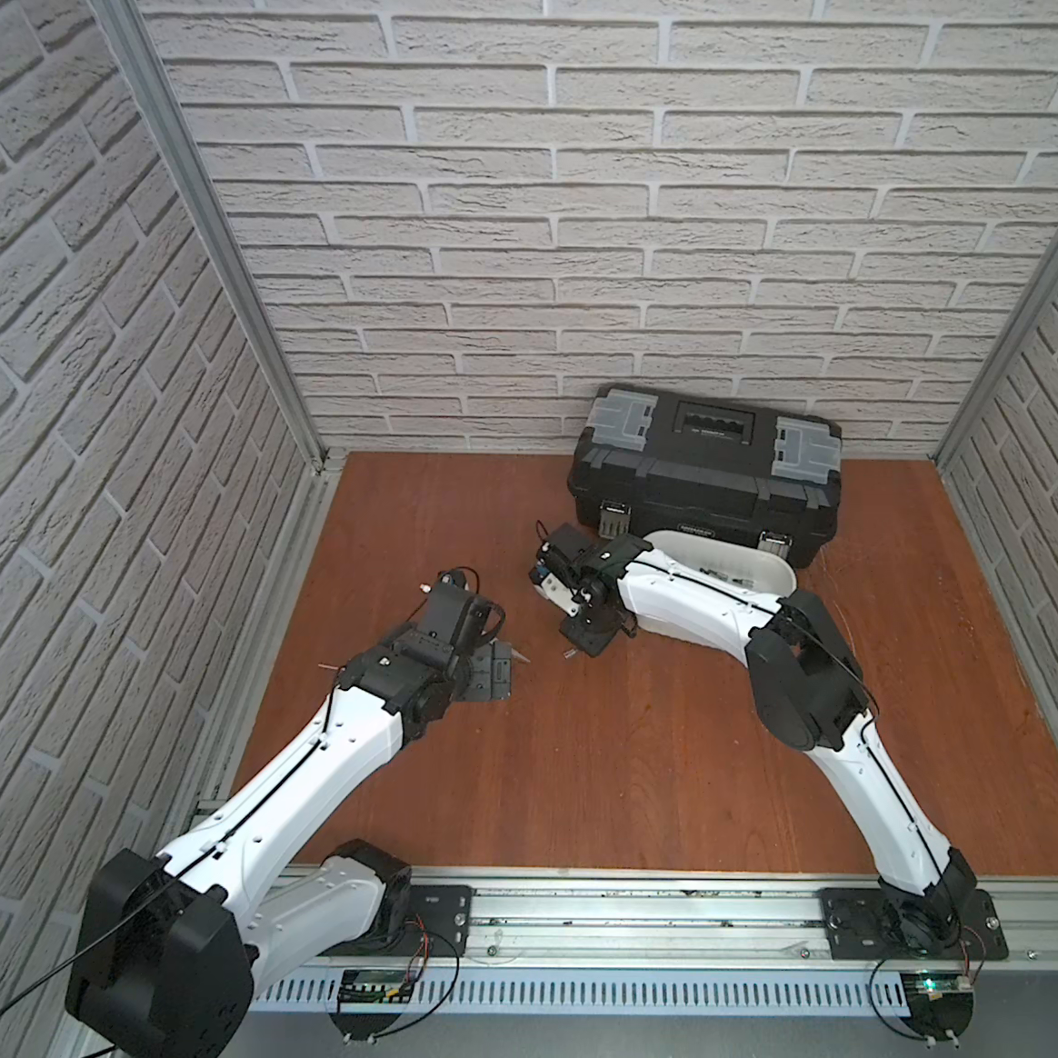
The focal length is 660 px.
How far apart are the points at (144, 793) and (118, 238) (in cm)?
65.8
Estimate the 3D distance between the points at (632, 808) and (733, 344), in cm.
72.4
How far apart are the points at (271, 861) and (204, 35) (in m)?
0.880
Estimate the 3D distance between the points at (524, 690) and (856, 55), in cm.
90.7
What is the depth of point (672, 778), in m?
0.863
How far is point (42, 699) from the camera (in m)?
0.652
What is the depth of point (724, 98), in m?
0.803
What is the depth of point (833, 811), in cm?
84.2
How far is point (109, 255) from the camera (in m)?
0.733
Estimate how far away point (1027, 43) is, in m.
0.759
